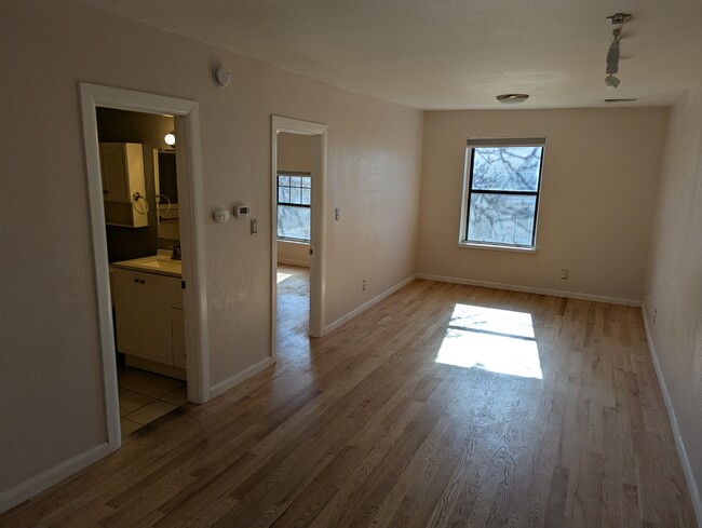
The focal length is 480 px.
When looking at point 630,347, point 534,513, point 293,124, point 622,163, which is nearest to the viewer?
point 534,513

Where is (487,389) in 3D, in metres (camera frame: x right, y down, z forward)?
(1.03, 0.95, 3.62)

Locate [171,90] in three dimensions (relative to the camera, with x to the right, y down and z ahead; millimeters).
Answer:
(-1015, -981, 2705)

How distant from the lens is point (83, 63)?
2.24 metres

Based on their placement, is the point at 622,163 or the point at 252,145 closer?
the point at 252,145

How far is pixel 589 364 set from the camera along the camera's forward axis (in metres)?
4.14

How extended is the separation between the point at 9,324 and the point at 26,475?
0.75 meters

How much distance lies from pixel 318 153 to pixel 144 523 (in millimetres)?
3050

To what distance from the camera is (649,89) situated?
13.5 ft

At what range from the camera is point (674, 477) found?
2.62m

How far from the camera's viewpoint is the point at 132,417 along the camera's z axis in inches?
122

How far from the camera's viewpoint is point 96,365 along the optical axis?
8.21 feet

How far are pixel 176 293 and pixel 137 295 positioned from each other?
0.40 metres

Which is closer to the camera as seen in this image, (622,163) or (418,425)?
(418,425)

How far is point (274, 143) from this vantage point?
3.54 meters

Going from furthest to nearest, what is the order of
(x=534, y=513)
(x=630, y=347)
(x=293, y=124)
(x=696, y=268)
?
(x=630, y=347) → (x=293, y=124) → (x=696, y=268) → (x=534, y=513)

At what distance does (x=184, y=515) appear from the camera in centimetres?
224

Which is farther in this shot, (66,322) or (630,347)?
(630,347)

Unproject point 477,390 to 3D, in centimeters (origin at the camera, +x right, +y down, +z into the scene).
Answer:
(95, 95, 361)

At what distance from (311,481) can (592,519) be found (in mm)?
1383

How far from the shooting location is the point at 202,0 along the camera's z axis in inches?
83.0

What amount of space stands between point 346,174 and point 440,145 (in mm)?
2440

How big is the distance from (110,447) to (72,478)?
0.24m
